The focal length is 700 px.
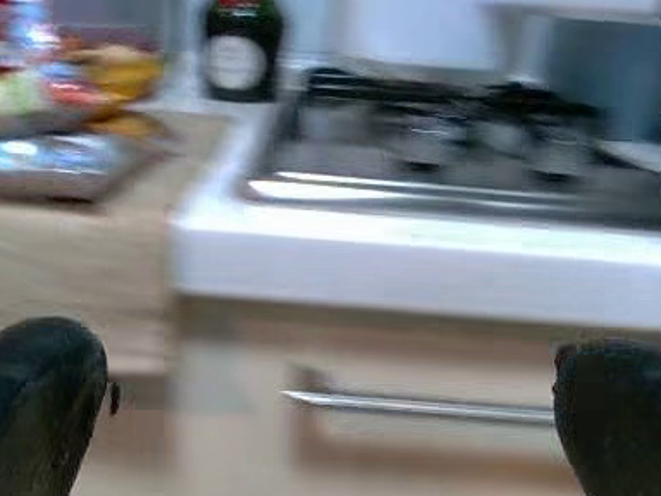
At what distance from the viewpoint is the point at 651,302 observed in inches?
13.57

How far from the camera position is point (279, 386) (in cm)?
36.9

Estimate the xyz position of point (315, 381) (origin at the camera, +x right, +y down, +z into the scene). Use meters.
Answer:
(-0.008, 0.070, 0.367)

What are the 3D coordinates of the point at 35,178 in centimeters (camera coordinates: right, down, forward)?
(-13.9, -3.3, 32.0)

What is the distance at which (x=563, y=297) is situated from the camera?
1.128 ft

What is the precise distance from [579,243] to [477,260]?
5.6 centimetres

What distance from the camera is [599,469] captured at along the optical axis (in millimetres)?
92

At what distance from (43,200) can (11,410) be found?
286 mm

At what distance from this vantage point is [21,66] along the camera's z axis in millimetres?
356

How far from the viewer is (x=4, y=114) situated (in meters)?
0.341

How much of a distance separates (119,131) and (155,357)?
5.15 inches

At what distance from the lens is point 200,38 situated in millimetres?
738

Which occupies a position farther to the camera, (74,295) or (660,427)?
(74,295)

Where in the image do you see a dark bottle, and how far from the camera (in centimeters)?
(240, 16), 71.7 centimeters

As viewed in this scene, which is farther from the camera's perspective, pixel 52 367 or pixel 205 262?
pixel 205 262

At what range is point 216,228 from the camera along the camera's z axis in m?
0.333

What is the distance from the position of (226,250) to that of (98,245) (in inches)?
2.35
